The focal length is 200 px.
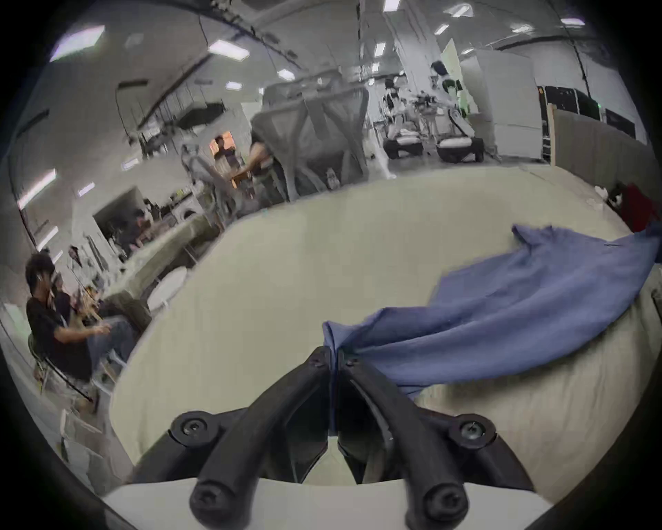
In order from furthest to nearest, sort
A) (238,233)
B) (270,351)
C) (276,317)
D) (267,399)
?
(238,233), (276,317), (270,351), (267,399)

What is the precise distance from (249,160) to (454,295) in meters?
1.250

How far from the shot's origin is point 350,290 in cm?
36.1

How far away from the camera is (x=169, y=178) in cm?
462.1

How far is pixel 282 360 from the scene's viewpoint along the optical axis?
28.0 cm

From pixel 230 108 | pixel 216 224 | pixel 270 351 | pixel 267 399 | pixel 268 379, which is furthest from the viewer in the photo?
pixel 230 108

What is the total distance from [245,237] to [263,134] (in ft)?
1.488

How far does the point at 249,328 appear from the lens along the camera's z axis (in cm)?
35.6

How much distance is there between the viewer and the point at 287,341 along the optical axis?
30.9cm

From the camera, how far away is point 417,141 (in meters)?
2.764

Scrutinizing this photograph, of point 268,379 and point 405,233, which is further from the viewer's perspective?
point 405,233

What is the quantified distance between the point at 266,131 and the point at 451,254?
80.8 centimetres

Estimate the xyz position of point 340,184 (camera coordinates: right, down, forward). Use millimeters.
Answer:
(44, -398, 910)

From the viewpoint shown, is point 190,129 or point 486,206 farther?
point 190,129

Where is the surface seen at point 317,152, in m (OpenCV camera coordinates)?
(-0.067, -0.523, 0.811)

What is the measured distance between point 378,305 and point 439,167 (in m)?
2.663

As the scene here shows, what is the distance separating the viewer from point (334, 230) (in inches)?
22.37

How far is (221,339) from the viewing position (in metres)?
0.351

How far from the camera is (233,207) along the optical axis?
127.2 cm

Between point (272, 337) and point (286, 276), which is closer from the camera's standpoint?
point (272, 337)

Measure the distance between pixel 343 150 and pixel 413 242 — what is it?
2.207 feet

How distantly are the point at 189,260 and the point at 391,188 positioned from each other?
1.845 metres

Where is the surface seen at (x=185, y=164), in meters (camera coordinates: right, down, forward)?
(-1.000, -0.692, 0.982)
